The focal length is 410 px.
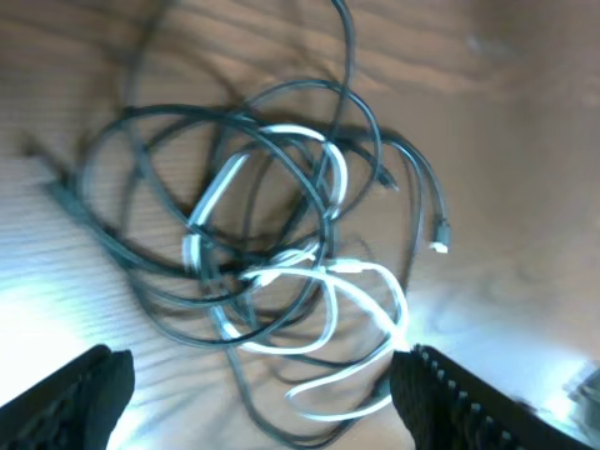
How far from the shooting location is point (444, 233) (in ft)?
1.231

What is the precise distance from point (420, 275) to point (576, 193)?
0.358 m

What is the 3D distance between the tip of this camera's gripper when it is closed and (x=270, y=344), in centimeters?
18.5

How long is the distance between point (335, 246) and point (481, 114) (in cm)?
21.7

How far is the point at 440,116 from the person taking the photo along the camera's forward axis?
1.174 ft

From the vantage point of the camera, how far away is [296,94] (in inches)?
10.07

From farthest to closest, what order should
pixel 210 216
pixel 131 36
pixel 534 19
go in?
pixel 534 19, pixel 210 216, pixel 131 36

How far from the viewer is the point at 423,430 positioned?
92 mm

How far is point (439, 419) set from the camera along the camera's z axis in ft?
0.278

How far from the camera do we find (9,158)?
16.2 cm

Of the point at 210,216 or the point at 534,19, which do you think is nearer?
the point at 210,216

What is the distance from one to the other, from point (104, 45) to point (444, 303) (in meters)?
0.362

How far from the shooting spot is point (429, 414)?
8.8 centimetres

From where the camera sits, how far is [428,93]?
0.341 meters

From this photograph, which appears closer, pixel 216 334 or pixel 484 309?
pixel 216 334

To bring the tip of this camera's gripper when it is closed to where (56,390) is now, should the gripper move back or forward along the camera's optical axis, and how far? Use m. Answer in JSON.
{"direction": "back", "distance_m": 0.027}

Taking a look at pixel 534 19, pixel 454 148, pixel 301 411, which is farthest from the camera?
pixel 534 19

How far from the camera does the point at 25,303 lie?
0.570 feet

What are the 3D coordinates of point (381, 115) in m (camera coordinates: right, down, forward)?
(0.060, -0.082, 0.310)

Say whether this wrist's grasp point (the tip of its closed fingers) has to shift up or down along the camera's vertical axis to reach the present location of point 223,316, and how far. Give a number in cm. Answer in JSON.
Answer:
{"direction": "down", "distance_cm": 2.1}

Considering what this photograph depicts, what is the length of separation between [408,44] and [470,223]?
0.622 feet

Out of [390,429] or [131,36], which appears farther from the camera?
[390,429]

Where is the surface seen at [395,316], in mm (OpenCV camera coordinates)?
(82, 80, 361)

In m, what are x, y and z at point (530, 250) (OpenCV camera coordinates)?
(0.281, 0.031, 0.521)

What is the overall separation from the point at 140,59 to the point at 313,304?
0.192m

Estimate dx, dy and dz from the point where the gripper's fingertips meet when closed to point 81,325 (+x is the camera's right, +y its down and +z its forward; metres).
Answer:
(-0.099, 0.016, 0.097)

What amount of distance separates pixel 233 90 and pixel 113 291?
0.417ft
